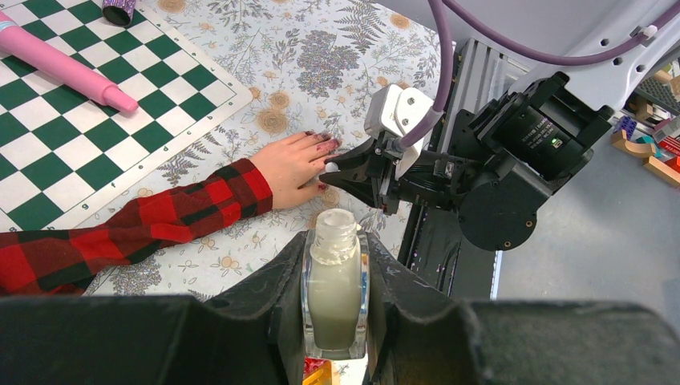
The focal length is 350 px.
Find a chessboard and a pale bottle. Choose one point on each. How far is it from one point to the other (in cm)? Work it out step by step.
Chessboard: pixel (72, 121), depth ≈ 42.3 cm
Pale bottle: pixel (334, 296), depth ≈ 10.5 cm
Offset in the image plane ≈ 35.4 cm
Depth offset = 42.3 − 10.5 = 31.8 cm
Distance = √(offset in the image plane² + depth offset²) = √(35.4² + 31.8²) = 47.6 cm
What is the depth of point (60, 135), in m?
0.413
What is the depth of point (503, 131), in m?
0.309
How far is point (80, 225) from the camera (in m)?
0.377
